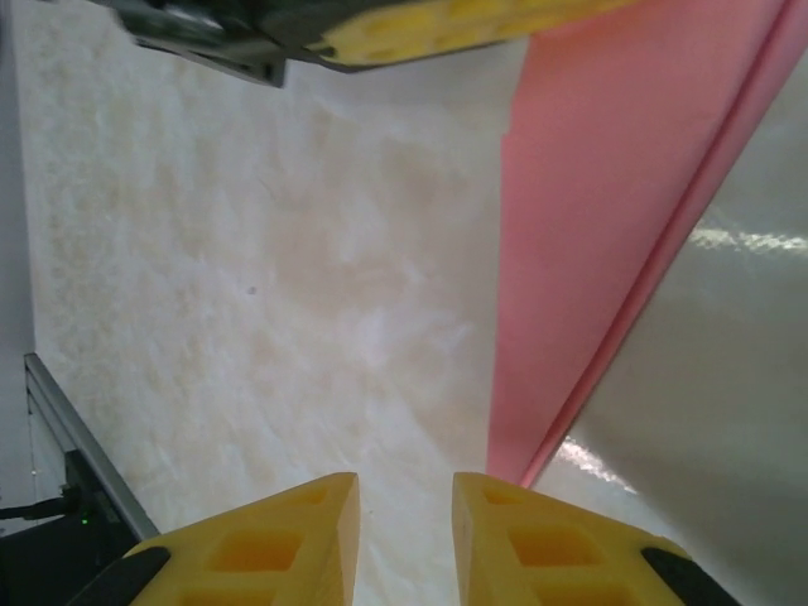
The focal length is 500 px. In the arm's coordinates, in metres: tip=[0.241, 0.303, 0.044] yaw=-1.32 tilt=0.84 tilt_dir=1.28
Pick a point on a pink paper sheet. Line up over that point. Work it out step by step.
Pink paper sheet: pixel (640, 101)
Going straight down, the gripper lands at: (503, 451)
Error right in the picture: about 0.030 m
Error up in the picture: about 0.073 m
Picture right, in the arm's axes = (cos(yaw), sin(yaw)) = (cos(-1.32), sin(-1.32)) = (0.248, -0.969)
Picture up, in the arm's axes = (-sin(yaw), cos(yaw)) = (0.969, 0.248)
Move = error right * picture right + error up * picture up = 0.030 * (0.248, -0.969) + 0.073 * (0.969, 0.248) = (0.078, -0.011) m
Goal = tip + move = (0.241, 0.303) + (0.078, -0.011) = (0.319, 0.292) m
Distance to move = sqrt(0.078^2 + (-0.011)^2) = 0.079 m
Lined up before the move (within 0.02 m)? 0.079 >= 0.02, so no
